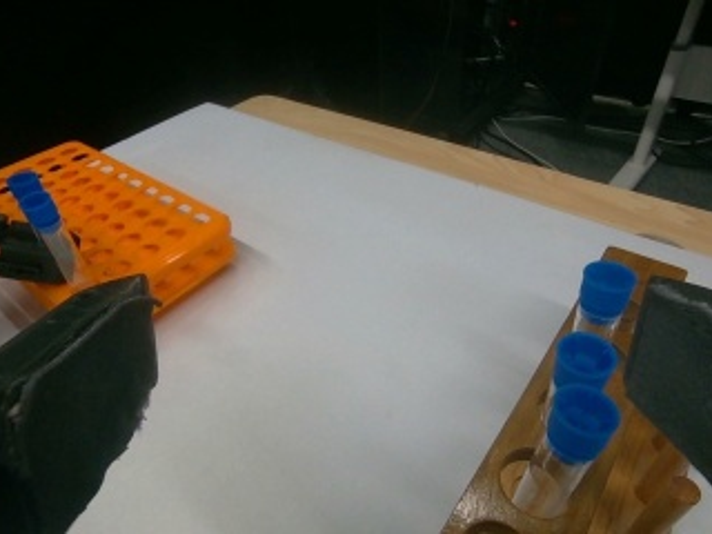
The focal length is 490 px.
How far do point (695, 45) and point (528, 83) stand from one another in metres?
0.748

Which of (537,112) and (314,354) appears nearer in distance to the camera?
(314,354)

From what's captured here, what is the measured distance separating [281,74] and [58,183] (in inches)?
52.50

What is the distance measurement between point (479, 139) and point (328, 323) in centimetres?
166.8

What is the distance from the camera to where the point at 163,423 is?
0.274 meters

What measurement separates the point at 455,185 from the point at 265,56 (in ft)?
4.416

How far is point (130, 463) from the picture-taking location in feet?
0.840

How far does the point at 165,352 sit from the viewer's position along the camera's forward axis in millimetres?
315

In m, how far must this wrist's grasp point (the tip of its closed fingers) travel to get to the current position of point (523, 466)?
0.092

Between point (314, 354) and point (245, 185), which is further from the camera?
point (245, 185)

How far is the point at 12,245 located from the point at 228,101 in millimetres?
1360

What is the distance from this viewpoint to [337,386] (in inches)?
11.37

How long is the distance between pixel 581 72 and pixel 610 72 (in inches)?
17.55

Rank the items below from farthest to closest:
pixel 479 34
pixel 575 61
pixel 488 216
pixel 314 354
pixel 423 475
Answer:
pixel 479 34, pixel 575 61, pixel 488 216, pixel 314 354, pixel 423 475

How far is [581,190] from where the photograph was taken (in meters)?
0.468

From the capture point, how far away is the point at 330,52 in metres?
1.527

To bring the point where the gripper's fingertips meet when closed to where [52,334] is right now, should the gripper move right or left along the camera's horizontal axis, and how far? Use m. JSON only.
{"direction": "left", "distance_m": 0.046}

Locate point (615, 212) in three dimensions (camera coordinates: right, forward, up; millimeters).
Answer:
(232, 439, 49)

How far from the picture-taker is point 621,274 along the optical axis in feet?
0.550

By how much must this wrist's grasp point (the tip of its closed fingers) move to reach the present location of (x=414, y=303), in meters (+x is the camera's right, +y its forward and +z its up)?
(0.036, 0.224, -0.019)

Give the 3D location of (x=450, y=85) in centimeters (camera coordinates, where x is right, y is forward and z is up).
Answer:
(30.0, 154.6, 57.7)

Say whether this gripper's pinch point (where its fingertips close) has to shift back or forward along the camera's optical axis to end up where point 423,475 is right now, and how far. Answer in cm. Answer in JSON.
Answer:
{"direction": "forward", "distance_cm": 13.2}

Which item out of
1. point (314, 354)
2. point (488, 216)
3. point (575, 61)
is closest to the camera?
point (314, 354)

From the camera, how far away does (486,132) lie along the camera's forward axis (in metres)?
1.875

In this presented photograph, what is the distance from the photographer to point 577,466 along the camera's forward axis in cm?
13.4

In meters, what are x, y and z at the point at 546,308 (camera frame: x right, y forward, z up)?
(0.127, 0.328, -0.028)

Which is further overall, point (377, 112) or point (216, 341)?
point (377, 112)
